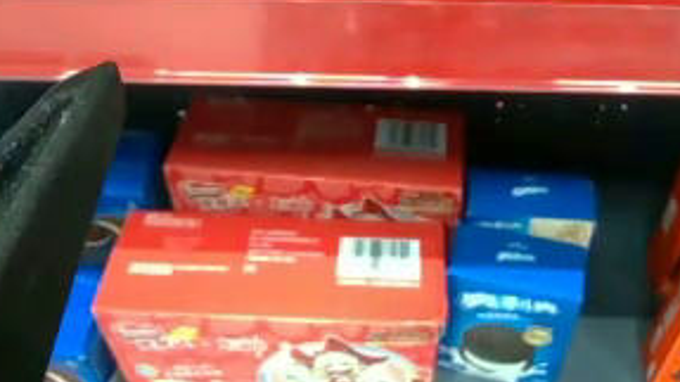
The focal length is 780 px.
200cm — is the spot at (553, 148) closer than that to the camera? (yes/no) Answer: Yes
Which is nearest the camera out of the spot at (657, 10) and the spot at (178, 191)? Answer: The spot at (657, 10) sits closer.
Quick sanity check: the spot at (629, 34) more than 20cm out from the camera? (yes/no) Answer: Yes
